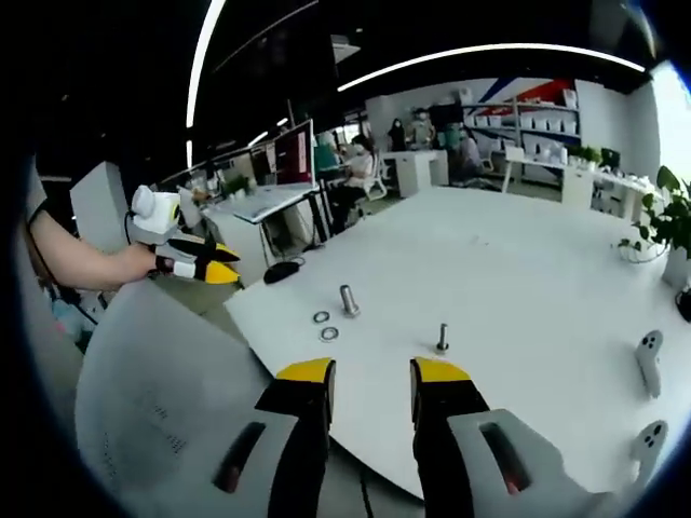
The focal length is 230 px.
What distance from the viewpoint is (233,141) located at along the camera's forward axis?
14.101 feet

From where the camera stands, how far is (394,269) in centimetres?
54.5

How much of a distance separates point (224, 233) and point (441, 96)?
545.2cm

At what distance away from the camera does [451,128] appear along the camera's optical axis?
10.852 ft

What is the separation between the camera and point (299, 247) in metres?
2.539

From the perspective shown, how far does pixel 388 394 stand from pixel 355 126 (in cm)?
583.1

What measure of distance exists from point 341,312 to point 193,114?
5.354 meters

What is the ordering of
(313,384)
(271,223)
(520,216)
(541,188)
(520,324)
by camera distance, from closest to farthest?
(313,384)
(520,324)
(520,216)
(271,223)
(541,188)

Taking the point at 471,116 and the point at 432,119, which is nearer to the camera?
the point at 432,119

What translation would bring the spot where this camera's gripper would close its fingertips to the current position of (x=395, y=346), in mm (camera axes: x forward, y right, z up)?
(216, 40, -84)

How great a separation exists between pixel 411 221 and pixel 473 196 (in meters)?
0.404

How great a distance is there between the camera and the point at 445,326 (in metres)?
0.289

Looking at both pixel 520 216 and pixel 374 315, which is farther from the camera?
pixel 520 216

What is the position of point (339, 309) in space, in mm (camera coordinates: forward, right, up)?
(456, -48, -101)

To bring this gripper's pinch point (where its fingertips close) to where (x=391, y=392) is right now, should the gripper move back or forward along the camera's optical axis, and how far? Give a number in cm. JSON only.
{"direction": "forward", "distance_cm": 14.6}

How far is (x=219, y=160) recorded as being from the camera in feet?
12.879

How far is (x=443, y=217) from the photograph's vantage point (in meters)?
0.788

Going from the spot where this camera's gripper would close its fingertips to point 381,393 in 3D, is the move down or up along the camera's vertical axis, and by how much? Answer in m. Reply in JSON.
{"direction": "down", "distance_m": 0.128}

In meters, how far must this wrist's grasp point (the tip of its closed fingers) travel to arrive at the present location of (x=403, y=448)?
0.183

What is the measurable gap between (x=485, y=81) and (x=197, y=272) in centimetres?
601.8

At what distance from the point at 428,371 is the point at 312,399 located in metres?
0.052

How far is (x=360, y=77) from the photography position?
4.000 metres

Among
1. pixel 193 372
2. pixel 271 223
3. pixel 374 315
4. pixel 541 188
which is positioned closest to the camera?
pixel 193 372

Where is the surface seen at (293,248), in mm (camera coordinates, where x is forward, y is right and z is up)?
(2551, -806, 123)

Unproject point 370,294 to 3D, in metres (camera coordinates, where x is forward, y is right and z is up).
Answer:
(0.480, 0.016, -0.073)

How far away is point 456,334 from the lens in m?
0.338

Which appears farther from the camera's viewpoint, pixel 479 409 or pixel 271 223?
pixel 271 223
